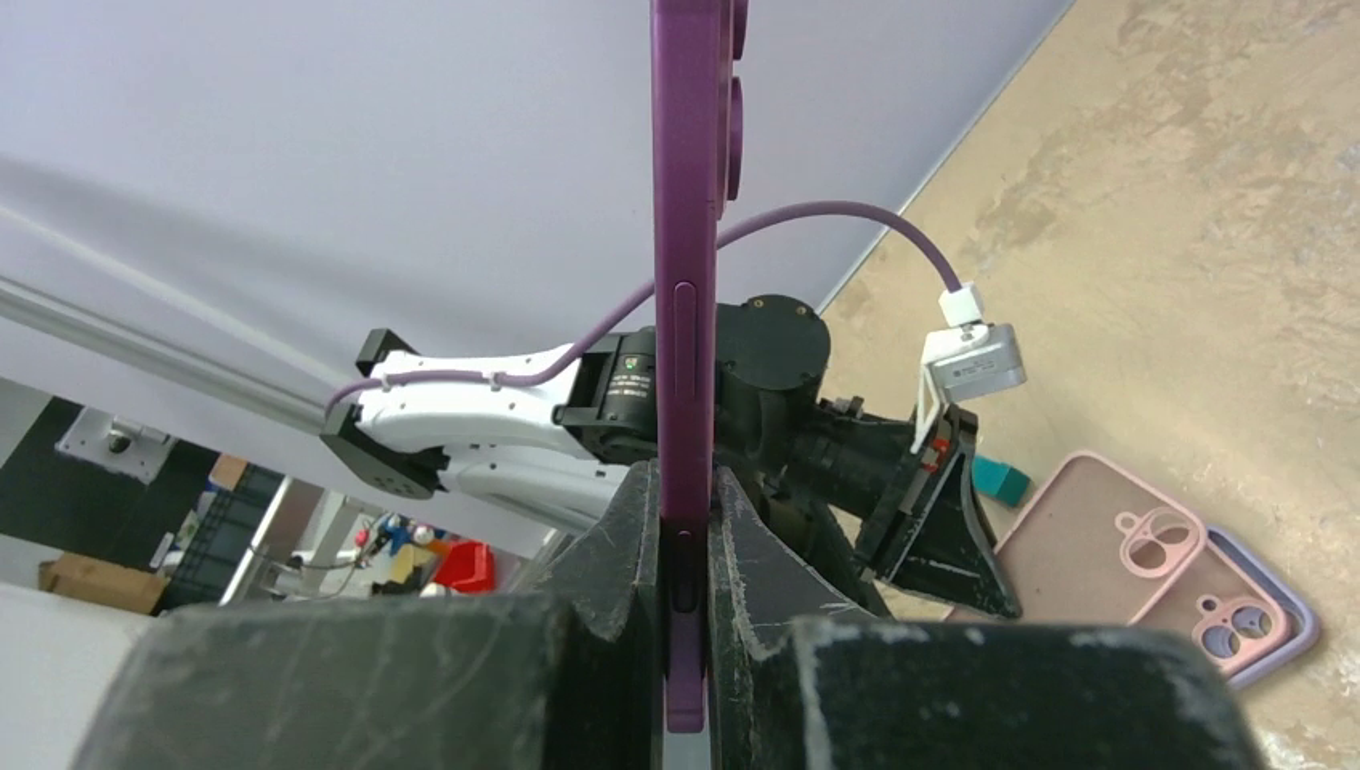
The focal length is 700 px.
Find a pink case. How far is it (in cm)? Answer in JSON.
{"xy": [1102, 544], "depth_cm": 43.5}
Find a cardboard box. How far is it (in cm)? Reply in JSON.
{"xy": [82, 578], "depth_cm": 243.0}
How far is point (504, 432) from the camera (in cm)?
46.5
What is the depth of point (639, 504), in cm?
11.5
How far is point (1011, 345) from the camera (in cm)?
33.6
